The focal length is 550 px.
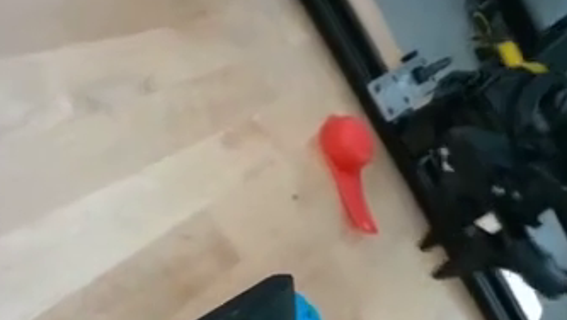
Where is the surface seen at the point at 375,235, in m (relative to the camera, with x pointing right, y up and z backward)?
(0.097, -0.080, -0.572)

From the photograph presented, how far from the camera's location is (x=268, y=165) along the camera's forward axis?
0.504 m

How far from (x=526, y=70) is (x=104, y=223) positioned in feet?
1.415

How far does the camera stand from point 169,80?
464 mm

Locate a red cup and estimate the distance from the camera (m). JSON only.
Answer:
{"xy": [348, 171], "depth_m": 0.571}

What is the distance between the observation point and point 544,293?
1.260 feet

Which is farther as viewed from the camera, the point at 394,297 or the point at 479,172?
the point at 394,297

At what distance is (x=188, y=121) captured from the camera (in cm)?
46.0

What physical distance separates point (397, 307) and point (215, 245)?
0.223 m

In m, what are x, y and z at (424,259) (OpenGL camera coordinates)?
(0.164, -0.116, -0.621)

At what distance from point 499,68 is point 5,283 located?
1.568ft

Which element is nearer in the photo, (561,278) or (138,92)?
(561,278)

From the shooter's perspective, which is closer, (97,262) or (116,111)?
(97,262)

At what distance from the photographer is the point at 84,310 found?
1.120 feet

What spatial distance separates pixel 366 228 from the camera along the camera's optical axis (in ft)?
1.831

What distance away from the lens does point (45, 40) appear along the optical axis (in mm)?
404

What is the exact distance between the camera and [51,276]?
0.339 metres

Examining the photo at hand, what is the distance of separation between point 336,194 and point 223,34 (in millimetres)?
183
